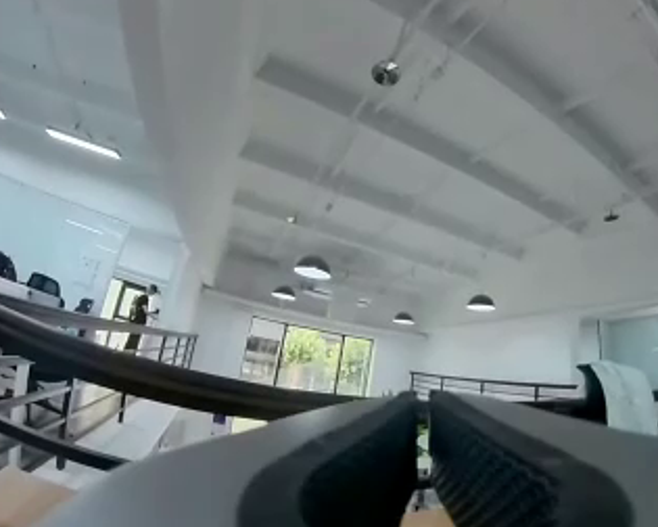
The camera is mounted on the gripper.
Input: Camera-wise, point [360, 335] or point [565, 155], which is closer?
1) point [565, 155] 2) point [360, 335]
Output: 1
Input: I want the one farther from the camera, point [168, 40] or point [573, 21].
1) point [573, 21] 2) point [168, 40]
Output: 1
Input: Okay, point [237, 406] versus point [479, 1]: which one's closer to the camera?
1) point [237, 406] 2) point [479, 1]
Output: 1
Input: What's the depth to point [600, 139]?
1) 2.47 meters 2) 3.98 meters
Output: 1
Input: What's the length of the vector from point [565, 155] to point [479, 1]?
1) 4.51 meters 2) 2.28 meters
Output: 2
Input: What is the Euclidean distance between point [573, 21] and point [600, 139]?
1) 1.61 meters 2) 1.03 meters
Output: 1
